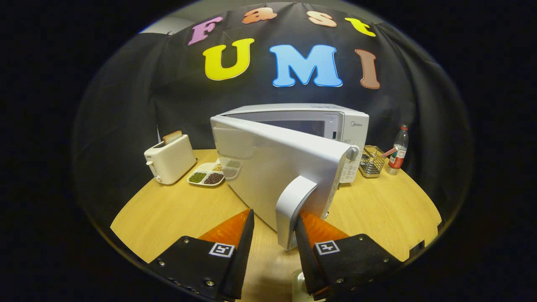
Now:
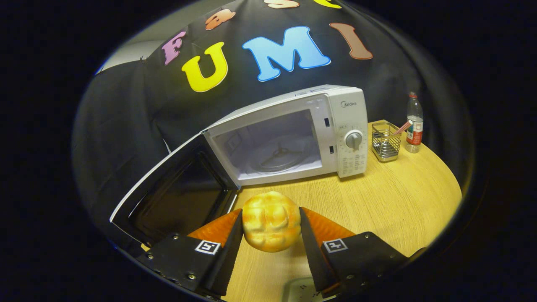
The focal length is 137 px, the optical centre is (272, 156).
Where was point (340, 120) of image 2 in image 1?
[347, 135]
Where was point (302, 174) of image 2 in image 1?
hidden
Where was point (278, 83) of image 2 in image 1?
[289, 91]
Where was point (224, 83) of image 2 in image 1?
[239, 78]
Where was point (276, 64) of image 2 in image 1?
[294, 74]
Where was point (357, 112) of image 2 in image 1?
[360, 132]
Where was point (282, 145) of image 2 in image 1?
hidden
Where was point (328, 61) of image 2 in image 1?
[340, 83]
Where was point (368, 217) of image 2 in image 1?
[356, 217]
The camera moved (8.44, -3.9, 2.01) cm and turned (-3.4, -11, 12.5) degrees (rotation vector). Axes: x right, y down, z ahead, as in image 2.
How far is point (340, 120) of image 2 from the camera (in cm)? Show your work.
In image 1: (347, 135)
Lens distortion: too large to triangulate
Estimated depth ≈ 23.0 cm
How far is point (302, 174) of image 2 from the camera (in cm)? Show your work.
In image 1: hidden, so can't triangulate
Estimated depth ≈ 35.2 cm
